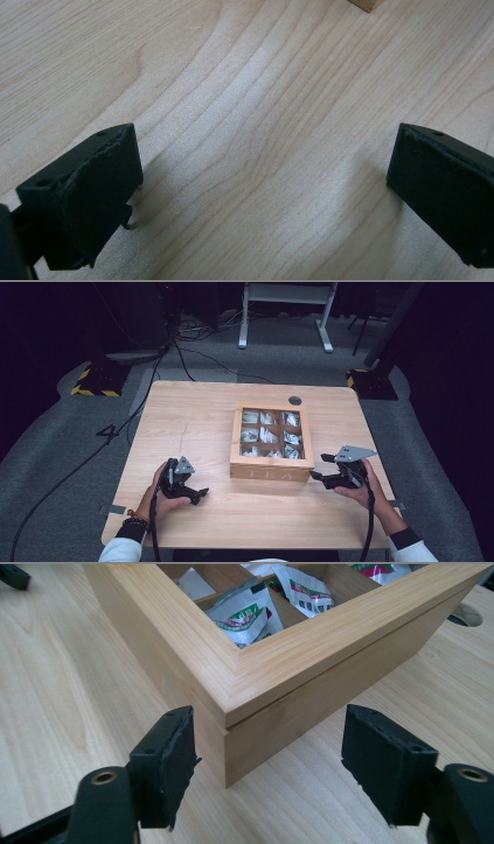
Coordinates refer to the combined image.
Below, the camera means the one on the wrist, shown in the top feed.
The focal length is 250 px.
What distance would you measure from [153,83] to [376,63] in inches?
4.00

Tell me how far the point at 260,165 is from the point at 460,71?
103 mm

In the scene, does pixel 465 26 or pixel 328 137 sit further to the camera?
pixel 465 26

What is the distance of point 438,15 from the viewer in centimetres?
12.8

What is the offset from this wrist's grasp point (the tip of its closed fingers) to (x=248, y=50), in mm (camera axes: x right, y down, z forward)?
(-9, -44, 6)

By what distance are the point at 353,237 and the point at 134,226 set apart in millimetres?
76

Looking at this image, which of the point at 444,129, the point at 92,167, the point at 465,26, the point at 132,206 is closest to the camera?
the point at 92,167

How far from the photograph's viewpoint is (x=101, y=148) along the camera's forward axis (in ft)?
0.22

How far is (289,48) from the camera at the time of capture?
118 millimetres

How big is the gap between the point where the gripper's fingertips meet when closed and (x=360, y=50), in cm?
6.2

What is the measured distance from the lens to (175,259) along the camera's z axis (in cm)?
8.4

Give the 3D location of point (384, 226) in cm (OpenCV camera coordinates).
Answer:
(4.8, 3.1, 8.9)

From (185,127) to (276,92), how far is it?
1.62 inches

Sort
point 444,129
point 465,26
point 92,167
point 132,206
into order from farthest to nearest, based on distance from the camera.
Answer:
point 465,26
point 444,129
point 132,206
point 92,167

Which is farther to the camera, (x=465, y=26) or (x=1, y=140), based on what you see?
(x=465, y=26)

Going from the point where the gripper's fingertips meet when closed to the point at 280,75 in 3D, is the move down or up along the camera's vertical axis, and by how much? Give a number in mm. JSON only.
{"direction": "up", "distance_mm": 31}

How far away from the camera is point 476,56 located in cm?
11.8

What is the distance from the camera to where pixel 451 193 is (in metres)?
0.06

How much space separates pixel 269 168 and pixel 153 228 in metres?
0.05

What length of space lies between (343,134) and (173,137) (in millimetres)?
68

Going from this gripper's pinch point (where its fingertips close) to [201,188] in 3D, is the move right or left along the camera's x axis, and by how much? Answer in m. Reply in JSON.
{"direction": "left", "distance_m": 0.027}

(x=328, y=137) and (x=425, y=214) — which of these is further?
(x=328, y=137)

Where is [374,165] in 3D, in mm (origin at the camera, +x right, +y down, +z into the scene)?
(49, 10, 97)

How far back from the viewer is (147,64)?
0.375ft

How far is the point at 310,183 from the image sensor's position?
9.4 centimetres

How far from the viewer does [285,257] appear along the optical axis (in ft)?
0.28

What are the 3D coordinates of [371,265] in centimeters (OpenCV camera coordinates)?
(4.2, 4.2, 8.4)
